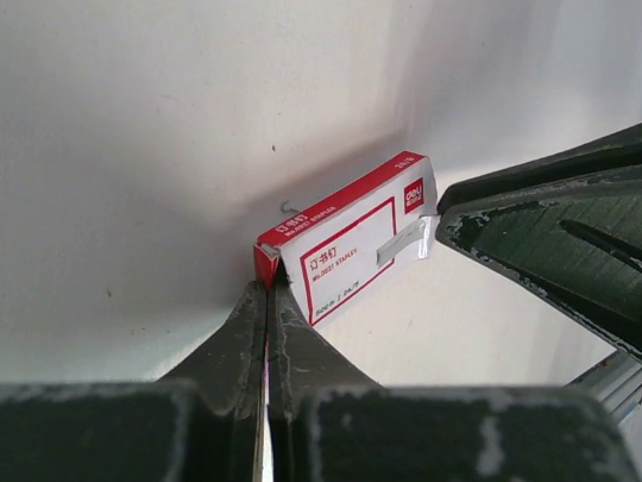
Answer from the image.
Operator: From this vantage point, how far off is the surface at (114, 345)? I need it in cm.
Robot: 12.2 centimetres.
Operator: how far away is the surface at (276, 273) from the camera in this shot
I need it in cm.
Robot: 14.0 centimetres.
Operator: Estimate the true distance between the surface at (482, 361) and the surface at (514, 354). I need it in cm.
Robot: 4.3 centimetres.
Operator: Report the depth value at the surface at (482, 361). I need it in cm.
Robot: 28.6 centimetres.
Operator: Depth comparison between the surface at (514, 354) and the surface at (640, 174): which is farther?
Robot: The surface at (514, 354).
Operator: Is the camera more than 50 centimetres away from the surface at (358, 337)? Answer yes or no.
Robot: No.
